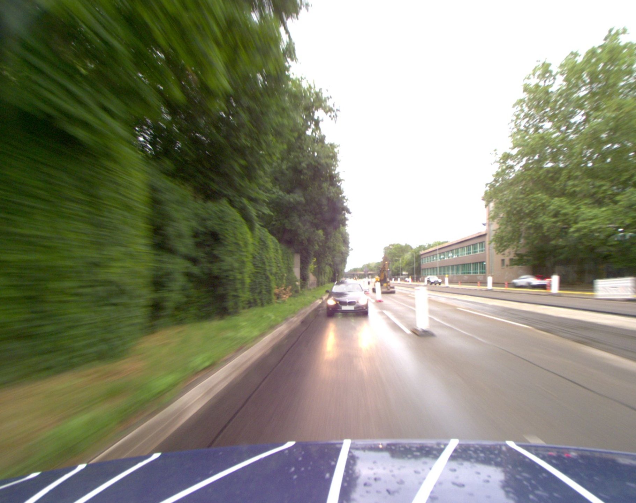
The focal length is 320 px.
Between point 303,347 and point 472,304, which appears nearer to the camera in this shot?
point 303,347

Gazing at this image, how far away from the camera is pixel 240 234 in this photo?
12397mm

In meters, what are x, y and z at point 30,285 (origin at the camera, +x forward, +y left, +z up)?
(4.54, 3.74, -0.47)

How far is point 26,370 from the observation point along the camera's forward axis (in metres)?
4.46

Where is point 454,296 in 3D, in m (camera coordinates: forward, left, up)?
(23.52, -10.64, -3.50)

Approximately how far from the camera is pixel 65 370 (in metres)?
4.93

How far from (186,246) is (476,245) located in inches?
2808

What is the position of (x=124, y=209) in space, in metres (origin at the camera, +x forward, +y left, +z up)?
(6.29, 3.49, 0.72)

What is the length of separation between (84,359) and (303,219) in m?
23.3

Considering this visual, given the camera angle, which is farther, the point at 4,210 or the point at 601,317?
the point at 601,317

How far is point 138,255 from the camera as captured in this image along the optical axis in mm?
6691

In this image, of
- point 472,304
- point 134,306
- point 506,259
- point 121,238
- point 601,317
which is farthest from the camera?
point 506,259

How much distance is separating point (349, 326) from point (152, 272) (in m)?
6.07

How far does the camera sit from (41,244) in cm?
472

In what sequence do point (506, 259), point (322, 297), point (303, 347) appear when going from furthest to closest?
point (506, 259), point (322, 297), point (303, 347)

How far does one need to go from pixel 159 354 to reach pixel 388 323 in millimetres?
7480

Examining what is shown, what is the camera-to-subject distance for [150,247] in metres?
8.45

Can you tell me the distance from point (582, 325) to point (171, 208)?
40.9ft

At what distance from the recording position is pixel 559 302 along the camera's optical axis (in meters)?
14.6

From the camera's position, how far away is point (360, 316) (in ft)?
44.2

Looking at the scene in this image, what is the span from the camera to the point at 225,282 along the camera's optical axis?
38.4 ft

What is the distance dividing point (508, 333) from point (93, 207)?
9.74 metres

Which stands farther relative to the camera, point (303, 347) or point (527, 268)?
point (527, 268)
